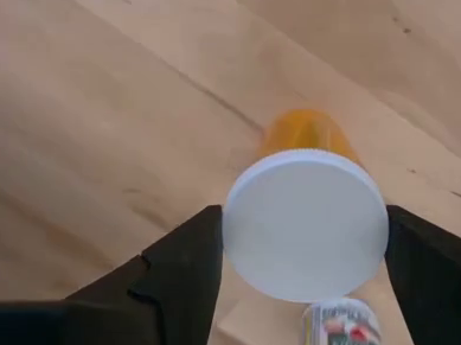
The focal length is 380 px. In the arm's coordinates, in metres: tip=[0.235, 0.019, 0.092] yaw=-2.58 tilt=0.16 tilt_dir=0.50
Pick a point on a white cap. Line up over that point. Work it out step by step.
White cap: at (306, 227)
Where the gripper would land: (308, 219)
Offset right in the image ~ 0.000 m
Offset up in the image ~ 0.002 m
Image right, in the arm's axes = (cos(yaw), sin(yaw)) = (cos(-2.58), sin(-2.58)) = (-0.846, -0.533)
Image up, in the arm's axes = (-sin(yaw), cos(yaw)) = (0.533, -0.846)
Move = offset right * image right + offset up * image up = 0.000 * (-0.846, -0.533) + 0.002 * (0.533, -0.846) = (0.001, -0.002) m
Target = tip + move = (0.235, 0.019) + (0.001, -0.002) = (0.236, 0.017) m
Length of the move = sqrt(0.001**2 + (-0.002)**2) = 0.002 m
Lined up before moving (within 0.02 m)? 0.002 < 0.02, so yes
